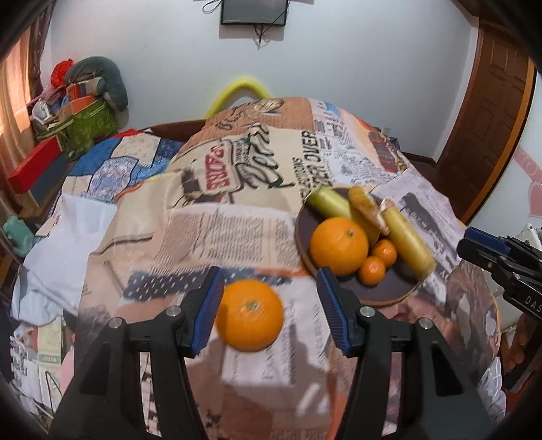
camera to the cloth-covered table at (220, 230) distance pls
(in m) Depth: 0.247 metres.
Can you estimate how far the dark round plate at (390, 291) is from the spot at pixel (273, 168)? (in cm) Close to 30.5 centimetres.
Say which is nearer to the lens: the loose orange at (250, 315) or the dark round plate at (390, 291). The loose orange is nearer the lens.
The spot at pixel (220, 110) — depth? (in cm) That's 128.8 centimetres.
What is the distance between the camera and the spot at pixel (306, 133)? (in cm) 51.4 centimetres.
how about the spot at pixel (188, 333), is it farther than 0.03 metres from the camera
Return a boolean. True
